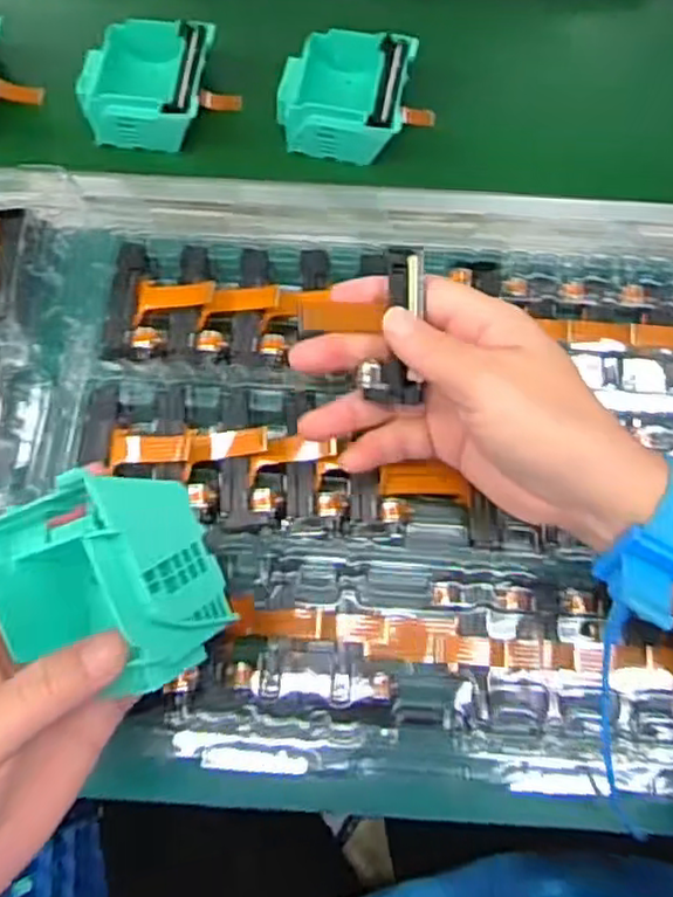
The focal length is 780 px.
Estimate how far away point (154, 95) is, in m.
0.471
